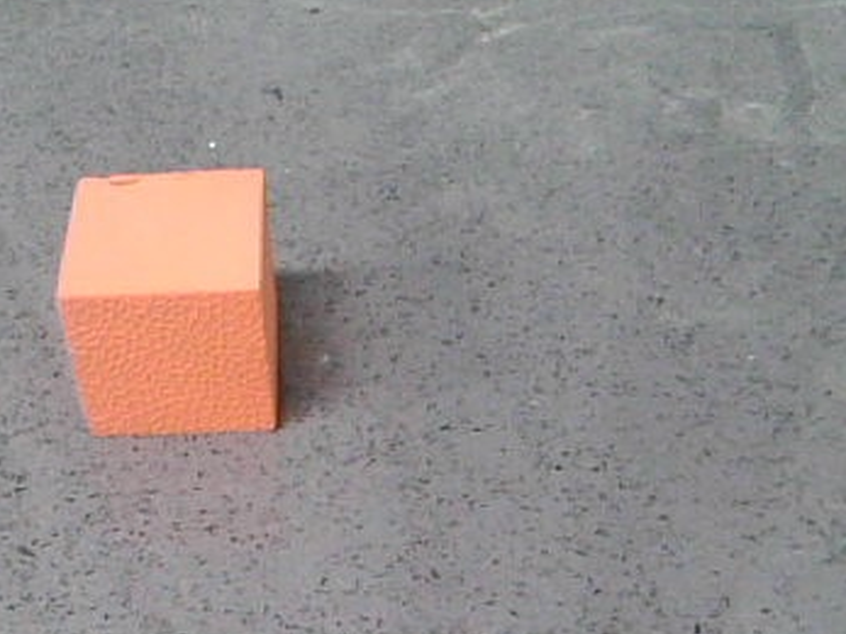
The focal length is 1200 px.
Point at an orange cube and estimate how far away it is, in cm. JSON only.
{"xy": [167, 291], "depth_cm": 34.2}
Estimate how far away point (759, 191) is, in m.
0.456
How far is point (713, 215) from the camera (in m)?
0.447
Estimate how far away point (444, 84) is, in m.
0.523
